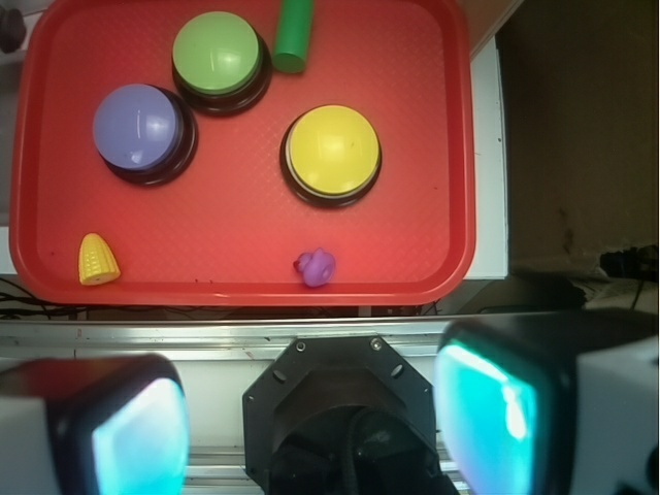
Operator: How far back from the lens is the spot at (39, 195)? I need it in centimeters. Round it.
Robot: 29 cm
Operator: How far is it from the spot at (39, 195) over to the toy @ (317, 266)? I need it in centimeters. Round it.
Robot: 26 cm
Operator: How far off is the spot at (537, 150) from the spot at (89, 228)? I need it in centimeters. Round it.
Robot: 41 cm
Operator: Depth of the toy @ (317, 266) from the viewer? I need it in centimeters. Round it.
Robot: 27 cm
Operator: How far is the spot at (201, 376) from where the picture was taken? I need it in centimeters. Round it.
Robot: 28 cm
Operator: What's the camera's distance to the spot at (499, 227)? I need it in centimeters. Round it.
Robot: 30 cm
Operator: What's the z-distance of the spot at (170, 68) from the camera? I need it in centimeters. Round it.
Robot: 29 cm
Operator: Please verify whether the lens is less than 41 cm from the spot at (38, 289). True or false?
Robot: true
